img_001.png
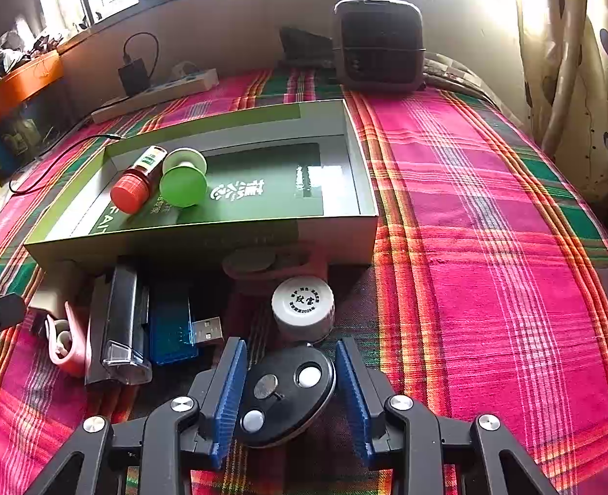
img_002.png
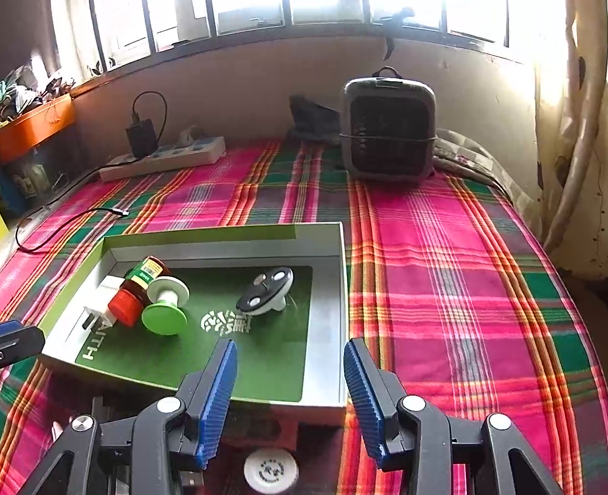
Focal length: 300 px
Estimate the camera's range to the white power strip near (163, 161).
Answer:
47 cm
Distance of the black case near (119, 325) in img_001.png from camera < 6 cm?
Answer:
No
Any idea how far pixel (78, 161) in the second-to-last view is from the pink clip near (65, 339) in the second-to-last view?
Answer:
33 cm
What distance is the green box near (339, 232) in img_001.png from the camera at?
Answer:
14 cm
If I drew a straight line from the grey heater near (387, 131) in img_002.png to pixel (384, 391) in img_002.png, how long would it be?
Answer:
32 cm
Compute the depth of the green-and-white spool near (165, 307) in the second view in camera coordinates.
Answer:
19 cm
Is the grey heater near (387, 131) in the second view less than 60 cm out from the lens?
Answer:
Yes
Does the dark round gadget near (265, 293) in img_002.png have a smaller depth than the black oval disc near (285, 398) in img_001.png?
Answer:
No
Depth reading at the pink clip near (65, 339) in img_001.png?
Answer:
13 cm
